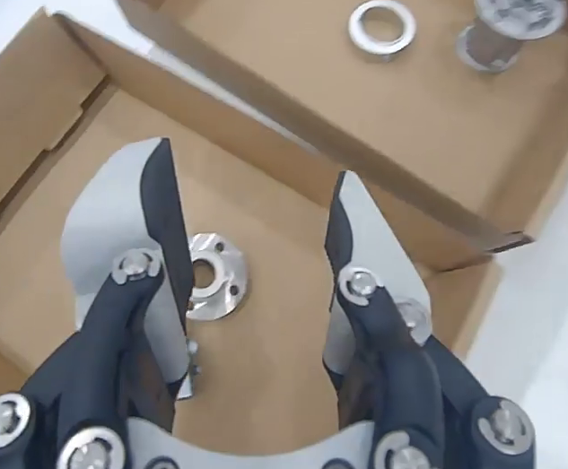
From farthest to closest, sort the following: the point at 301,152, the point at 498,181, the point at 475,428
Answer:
the point at 498,181
the point at 301,152
the point at 475,428

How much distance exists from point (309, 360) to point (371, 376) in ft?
0.710

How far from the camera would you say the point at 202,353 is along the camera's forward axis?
287mm

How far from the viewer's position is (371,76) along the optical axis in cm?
33.5

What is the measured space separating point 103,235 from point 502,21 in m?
0.305

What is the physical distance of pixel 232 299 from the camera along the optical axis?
28.1 centimetres

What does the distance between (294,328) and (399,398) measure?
220 millimetres

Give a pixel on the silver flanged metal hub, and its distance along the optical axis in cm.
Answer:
(217, 278), 27.8 cm

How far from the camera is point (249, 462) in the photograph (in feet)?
0.215

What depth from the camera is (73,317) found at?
0.295 metres

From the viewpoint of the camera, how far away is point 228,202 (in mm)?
304

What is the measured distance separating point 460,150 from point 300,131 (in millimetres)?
124

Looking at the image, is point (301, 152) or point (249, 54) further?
point (249, 54)

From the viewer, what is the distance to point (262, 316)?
29.1 centimetres

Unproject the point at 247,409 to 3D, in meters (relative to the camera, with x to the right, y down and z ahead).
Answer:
(-0.024, 0.110, 0.284)

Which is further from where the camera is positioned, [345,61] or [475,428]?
[345,61]

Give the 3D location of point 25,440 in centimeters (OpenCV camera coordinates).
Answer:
(-4.1, 3.4, 6.7)

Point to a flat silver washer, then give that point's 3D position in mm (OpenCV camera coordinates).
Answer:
(380, 29), at (78, -163, 335)

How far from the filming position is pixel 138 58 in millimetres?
262
